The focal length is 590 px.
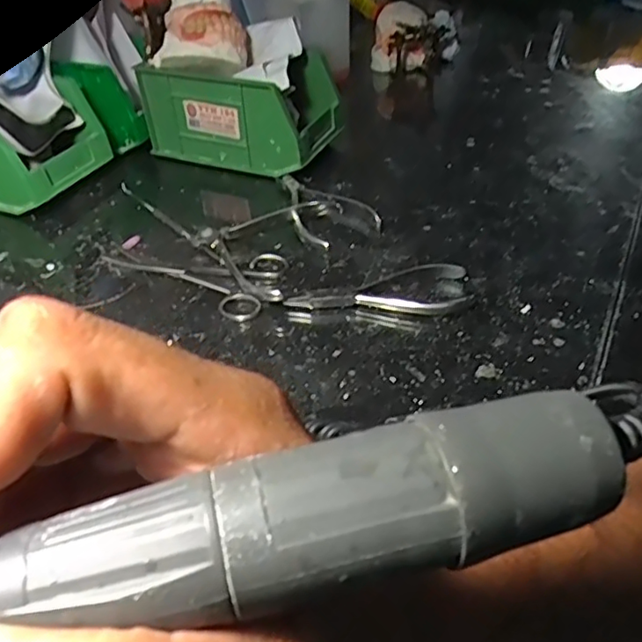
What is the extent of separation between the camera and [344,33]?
2.377 feet

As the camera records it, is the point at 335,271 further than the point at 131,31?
No

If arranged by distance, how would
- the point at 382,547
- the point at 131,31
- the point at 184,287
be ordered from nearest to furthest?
the point at 382,547
the point at 184,287
the point at 131,31

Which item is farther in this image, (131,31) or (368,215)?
(131,31)

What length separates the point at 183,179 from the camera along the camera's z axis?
0.608 meters

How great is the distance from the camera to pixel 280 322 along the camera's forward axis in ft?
1.319

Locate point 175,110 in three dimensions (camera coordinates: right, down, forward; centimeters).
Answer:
(-13.8, -20.0, 56.2)

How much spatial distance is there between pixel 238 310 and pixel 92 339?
0.307m

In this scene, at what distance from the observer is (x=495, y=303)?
15.82 inches

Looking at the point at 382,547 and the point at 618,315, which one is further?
the point at 618,315

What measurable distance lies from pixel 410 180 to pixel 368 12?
22.60 inches

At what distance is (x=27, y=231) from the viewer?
1.636ft

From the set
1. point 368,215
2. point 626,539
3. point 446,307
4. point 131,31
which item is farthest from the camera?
point 131,31

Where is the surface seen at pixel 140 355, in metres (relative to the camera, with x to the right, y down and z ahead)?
(-0.032, 0.006, 0.105)

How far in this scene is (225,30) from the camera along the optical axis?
1.708 ft

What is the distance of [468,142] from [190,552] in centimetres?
57.6

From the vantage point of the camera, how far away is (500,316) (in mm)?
391

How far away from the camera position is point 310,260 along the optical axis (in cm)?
45.1

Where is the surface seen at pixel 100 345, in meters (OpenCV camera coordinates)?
(-0.038, 0.004, 0.101)

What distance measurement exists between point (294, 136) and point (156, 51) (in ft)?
0.512

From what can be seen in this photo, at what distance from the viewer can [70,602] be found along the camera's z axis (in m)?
0.091

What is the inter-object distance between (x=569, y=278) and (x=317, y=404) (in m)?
0.210
